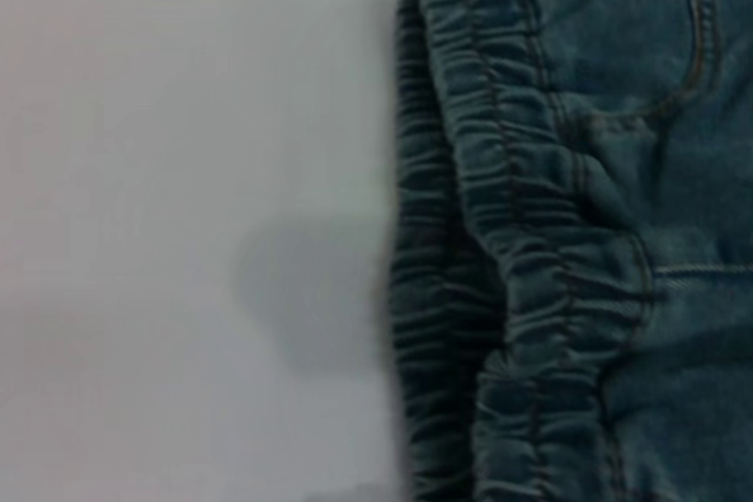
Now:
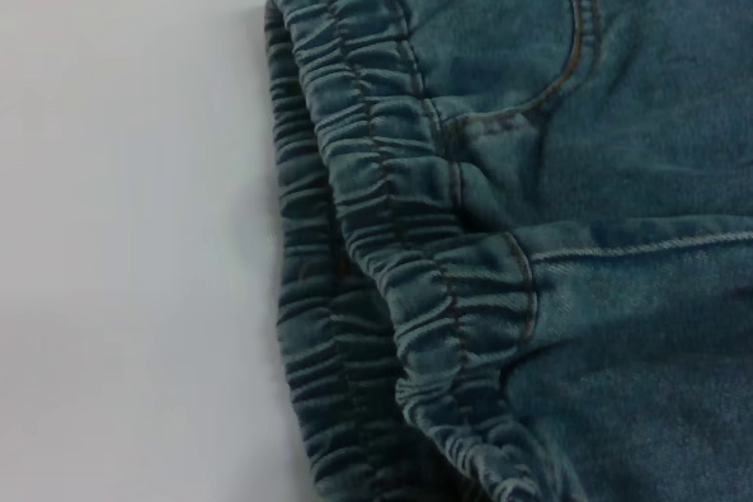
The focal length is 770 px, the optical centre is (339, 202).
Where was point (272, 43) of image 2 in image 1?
[403, 27]
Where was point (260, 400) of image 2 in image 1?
[369, 357]
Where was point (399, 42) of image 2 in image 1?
[528, 37]
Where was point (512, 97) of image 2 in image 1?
[632, 102]
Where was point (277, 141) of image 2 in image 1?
[400, 117]
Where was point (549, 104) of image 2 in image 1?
[668, 112]
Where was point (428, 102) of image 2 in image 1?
[553, 95]
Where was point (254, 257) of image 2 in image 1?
[370, 223]
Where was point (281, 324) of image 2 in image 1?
[392, 287]
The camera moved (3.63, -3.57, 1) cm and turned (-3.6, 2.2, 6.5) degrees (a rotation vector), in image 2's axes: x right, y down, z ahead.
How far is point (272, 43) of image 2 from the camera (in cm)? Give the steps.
Same point in image 1: (403, 27)
Lens distortion: small
With the camera's turn undone = (403, 27) rotated by (3.6, -2.2, -6.5) degrees = (351, -29)
Disparity in x = 351 - 272 = 79 px
Pixels from centre = 351 - 339 = 12 px
Depth = (focal length * move right - pixels from centre * move ahead) / disparity = (770 * 3.63 - 12 * 1) / 79 = (2795.1 - 12) / 79 = 2783.1 / 79 = 35.2 cm
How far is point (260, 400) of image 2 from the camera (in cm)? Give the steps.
Same point in image 1: (369, 357)
Lens distortion: small
With the camera's turn undone = (369, 357) rotated by (3.6, -2.2, -6.5) degrees = (354, 305)
Disparity in y = 305 - 400 = -95 px
Pixels from centre = 305 - 202 = 103 px
Depth = (focal length * move down - pixels from centre * move ahead) / disparity = (770 * (-3.57) - 103 * 1) / (-95) = (-2748.9 - 103) / (-95) = -2851.9 / (-95) = 30.0 cm
